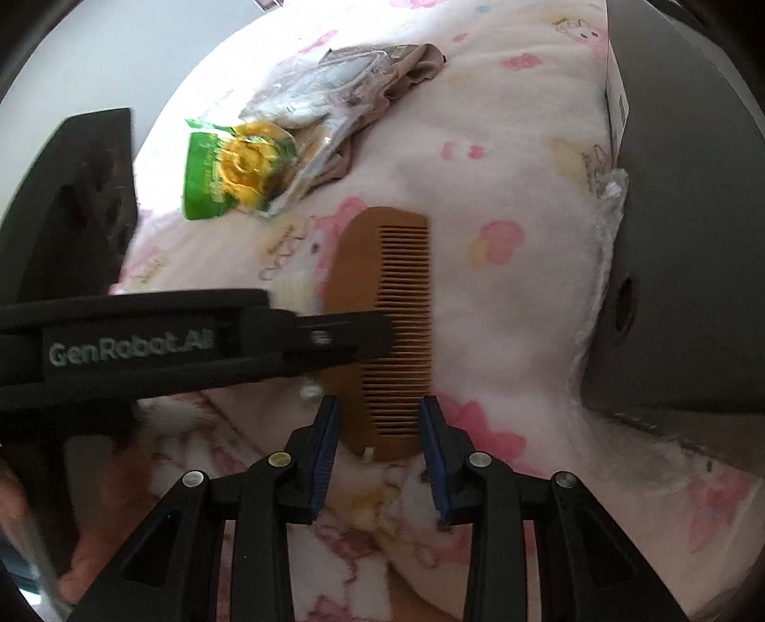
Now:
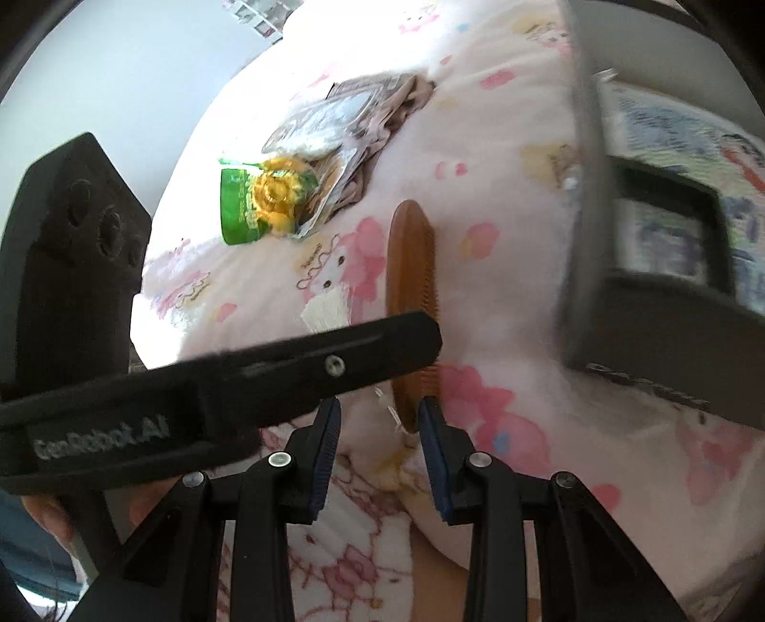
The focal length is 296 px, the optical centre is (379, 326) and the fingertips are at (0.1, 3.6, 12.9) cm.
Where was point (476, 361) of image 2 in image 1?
[481, 392]
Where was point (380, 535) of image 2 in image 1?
[355, 581]
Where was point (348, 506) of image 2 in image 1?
[317, 548]
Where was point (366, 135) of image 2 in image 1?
[360, 102]
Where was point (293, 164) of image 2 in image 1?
[271, 131]
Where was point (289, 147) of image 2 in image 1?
[269, 110]
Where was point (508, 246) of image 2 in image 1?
[532, 251]
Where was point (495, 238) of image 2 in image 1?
[515, 240]
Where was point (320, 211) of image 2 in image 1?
[295, 186]
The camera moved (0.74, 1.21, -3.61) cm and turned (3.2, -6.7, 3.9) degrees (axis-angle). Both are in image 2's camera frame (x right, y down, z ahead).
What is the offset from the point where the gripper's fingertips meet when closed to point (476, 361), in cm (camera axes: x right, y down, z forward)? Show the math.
Match in image 1: (481, 392)
Lens distortion: small
Without the rotation = (481, 392) rotated by (-3.2, 6.7, -3.9) degrees = (529, 405)
Shift in x = 529 - 476 = 53 px
Pixels from centre = 529 - 379 = 150 px
Depth = (focal length * move right - pixels from centre * move ahead) / shift = (296 * 0.74 - 150 * (-3.61)) / 53 = (219.04 - (-541.5)) / 53 = 760.54 / 53 = 14.3 cm
Right of the camera ≈ 4.9 cm
Down from the camera ≈ 1.8 cm
From the fingertips = (right, down, depth) - fingertips = (4.9, 1.8, 14.3) - (0.1, 3.6, 12.9) = (4.8, -1.8, 1.4) cm
Between the fingers? no
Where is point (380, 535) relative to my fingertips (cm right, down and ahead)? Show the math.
Match in image 1: (355, 581)
Lens distortion: too large to triangulate
Depth ≈ 12.5 cm
Right of the camera ≈ 0.0 cm
Down from the camera ≈ 10.8 cm
From the fingertips = (right, down, depth) - fingertips = (0.0, 10.8, 12.5) - (0.1, 3.6, 12.9) = (-0.1, 7.2, -0.4) cm
Between the fingers? no
